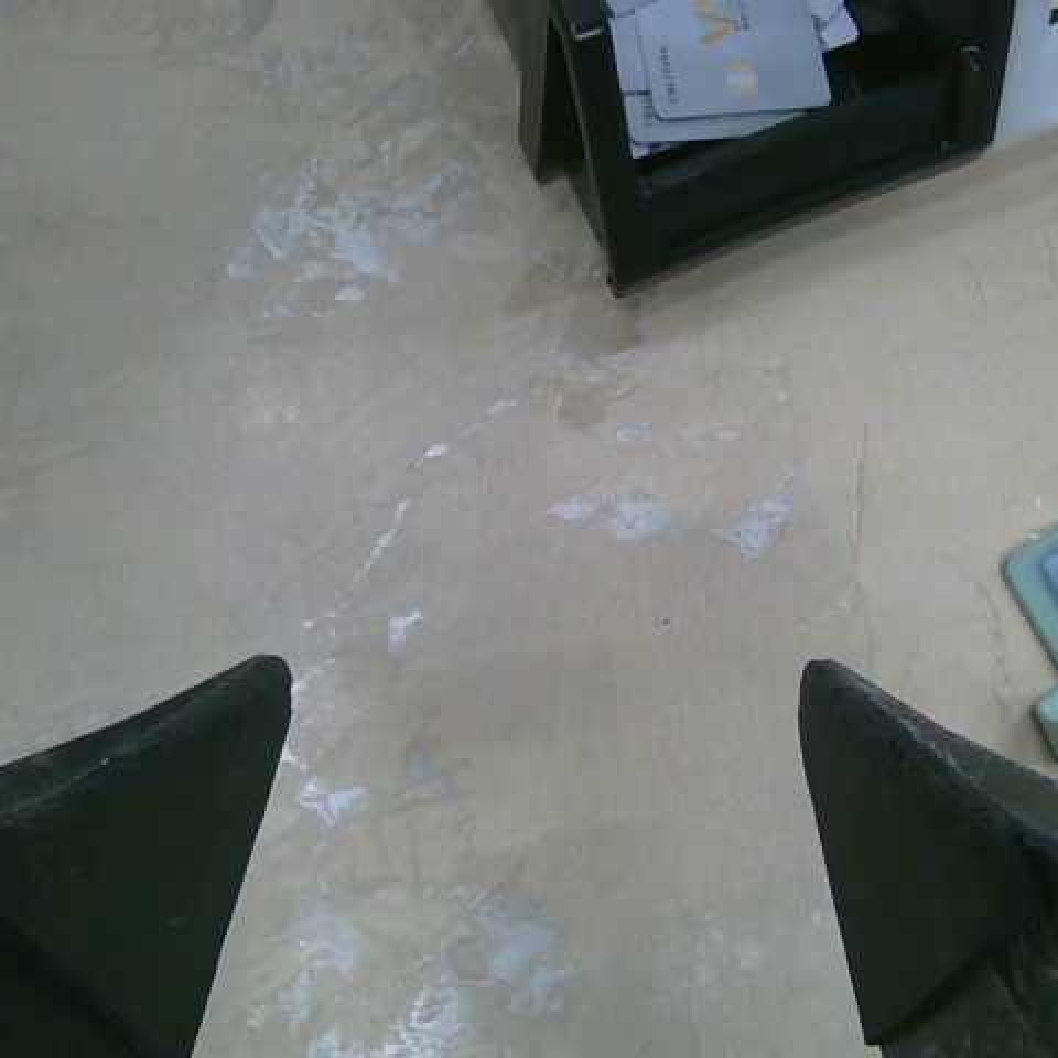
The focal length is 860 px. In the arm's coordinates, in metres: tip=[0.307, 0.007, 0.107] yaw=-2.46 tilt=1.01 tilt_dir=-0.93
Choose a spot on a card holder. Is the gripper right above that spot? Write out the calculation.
Card holder: pixel (918, 87)
Going straight down, the gripper lands at: (536, 685)
Error right in the image ≈ 0.098 m
Error up in the image ≈ 0.157 m
Image right, in the arm's axes = (cos(yaw), sin(yaw)) = (cos(-2.46), sin(-2.46)) = (-0.777, -0.630)
Image up, in the arm's axes = (-sin(yaw), cos(yaw)) = (0.630, -0.777)
Move = error right × image right + error up × image up = 0.098 × (-0.777, -0.630) + 0.157 × (0.630, -0.777) = (0.023, -0.184) m
New position = tip + move = (0.307, 0.007) + (0.023, -0.184) = (0.330, -0.177) m
Distance to move = √(0.023² + (-0.184)²) = 0.185 m
Lined up (within 0.02 m)? 0.185 ≥ 0.02, so no
